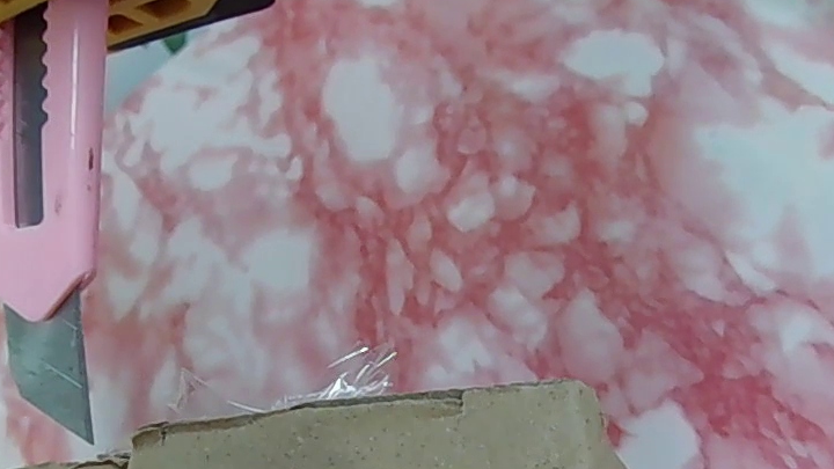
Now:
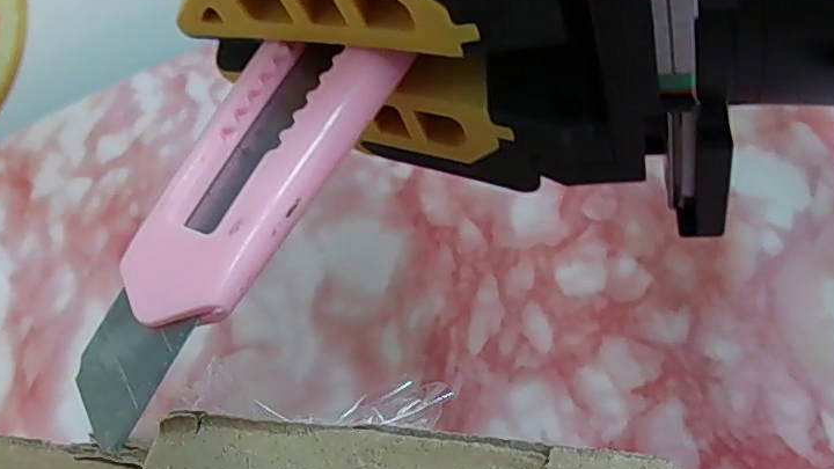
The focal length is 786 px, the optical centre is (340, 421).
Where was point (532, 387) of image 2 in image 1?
[455, 325]
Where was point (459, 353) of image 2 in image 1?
[384, 318]
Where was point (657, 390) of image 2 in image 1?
[566, 288]
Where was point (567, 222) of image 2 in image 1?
[446, 166]
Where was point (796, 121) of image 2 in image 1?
out of view
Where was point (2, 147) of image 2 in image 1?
out of view
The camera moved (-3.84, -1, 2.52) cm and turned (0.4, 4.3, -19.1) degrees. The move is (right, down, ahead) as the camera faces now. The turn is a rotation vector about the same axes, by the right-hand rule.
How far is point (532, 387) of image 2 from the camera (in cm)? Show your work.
Same point in image 1: (455, 325)
Lens distortion: small
Without the rotation = (455, 325) rotated by (-0.4, -4.3, 19.1) degrees = (420, 364)
Parallax in x = 420 - 532 = -112 px
Pixels from centre = 420 - 340 = 80 px
Depth = (focal length · move right - pixels from centre · move ahead) / parallax = (786 · (-3.84) - 80 · 2.52) / (-112) = (-3018.24 - 201.6) / (-112) = -3219.84 / (-112) = 28.7 cm
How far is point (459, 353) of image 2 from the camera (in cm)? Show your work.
Same point in image 1: (384, 318)
Lens distortion: small
Without the rotation = (384, 318) rotated by (-0.4, -4.3, 19.1) degrees = (356, 334)
Parallax in x = 356 - 459 = -103 px
Pixels from centre = 356 - 340 = 16 px
Depth = (focal length · move right - pixels from centre · move ahead) / parallax = (786 · (-3.84) - 16 · 2.52) / (-103) = (-3018.24 - 40.32) / (-103) = -3058.56 / (-103) = 29.7 cm
